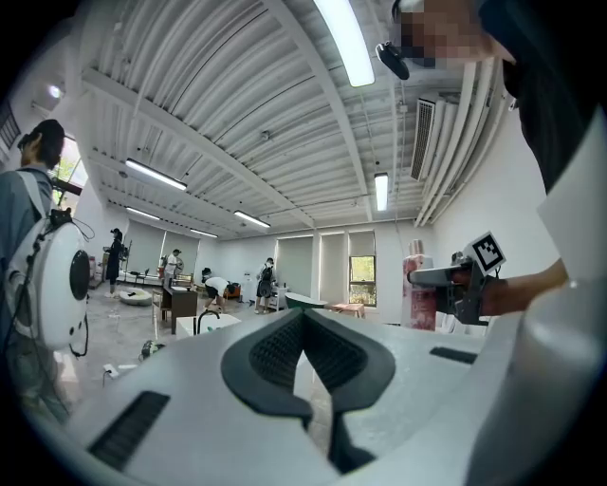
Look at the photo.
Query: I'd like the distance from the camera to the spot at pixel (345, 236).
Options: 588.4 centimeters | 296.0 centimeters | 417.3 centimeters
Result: 417.3 centimeters
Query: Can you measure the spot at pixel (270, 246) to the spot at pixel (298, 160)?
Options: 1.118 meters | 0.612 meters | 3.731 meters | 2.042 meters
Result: 3.731 meters
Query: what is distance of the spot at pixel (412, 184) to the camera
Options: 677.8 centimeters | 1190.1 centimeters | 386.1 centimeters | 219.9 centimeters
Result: 219.9 centimeters
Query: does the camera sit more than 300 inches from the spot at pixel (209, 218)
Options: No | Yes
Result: No
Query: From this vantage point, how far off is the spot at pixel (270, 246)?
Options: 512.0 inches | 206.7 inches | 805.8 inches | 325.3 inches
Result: 206.7 inches
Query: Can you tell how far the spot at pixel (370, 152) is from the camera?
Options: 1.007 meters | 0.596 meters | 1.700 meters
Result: 1.700 meters
